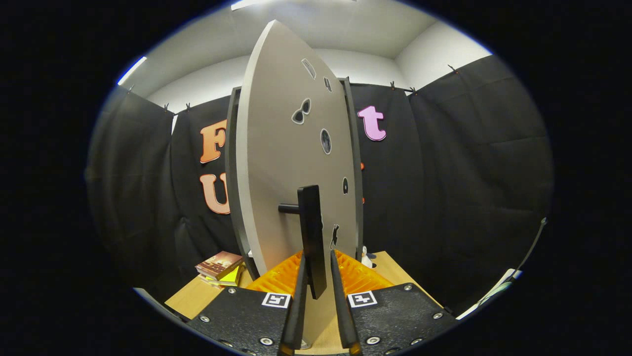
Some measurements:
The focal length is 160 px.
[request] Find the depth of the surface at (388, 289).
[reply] 6.3 cm.
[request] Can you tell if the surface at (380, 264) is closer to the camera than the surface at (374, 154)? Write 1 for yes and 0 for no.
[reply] 1
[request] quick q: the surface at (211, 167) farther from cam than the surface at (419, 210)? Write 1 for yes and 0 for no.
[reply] 0
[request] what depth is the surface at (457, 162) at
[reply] 73.6 cm.
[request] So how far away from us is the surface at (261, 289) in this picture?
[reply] 7.7 cm.
